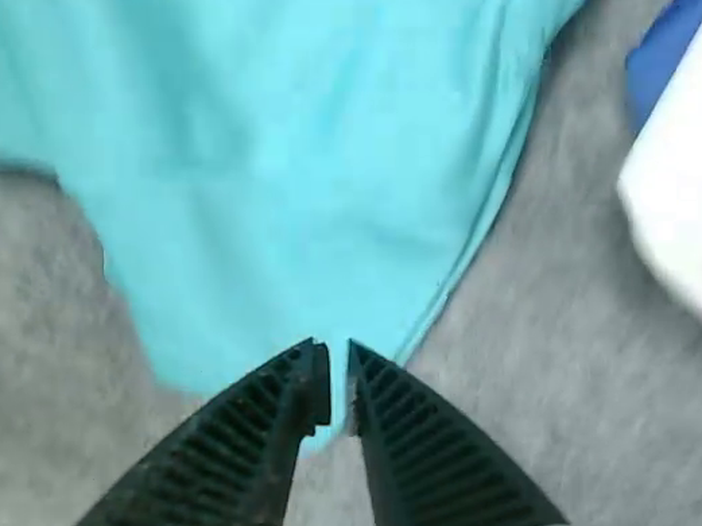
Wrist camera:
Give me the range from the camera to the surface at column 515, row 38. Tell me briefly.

The distance from the camera to the surface at column 515, row 38 is 19.8 cm.

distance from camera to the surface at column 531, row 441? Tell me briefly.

The range from the camera to the surface at column 531, row 441 is 23.6 cm.

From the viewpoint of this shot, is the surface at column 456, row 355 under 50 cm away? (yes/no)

Yes

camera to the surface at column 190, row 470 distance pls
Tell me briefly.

The surface at column 190, row 470 sits 9.3 cm from the camera.

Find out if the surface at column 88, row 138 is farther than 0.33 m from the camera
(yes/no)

No

